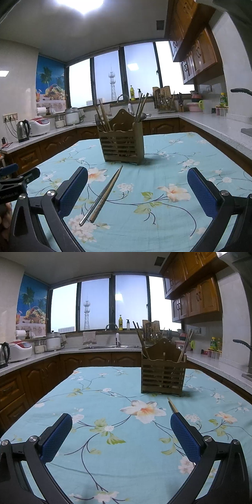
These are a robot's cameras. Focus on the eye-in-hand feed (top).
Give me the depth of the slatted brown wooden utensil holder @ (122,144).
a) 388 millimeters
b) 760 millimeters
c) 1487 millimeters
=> a) 388 millimeters
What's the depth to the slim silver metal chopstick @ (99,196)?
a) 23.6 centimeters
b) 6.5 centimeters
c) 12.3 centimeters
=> a) 23.6 centimeters
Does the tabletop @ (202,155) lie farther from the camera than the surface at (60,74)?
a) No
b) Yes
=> a) No
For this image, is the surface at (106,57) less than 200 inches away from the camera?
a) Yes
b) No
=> a) Yes
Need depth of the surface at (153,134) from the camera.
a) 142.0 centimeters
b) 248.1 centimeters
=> a) 142.0 centimeters
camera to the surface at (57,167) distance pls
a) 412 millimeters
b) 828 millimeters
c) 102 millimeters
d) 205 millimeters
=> a) 412 millimeters
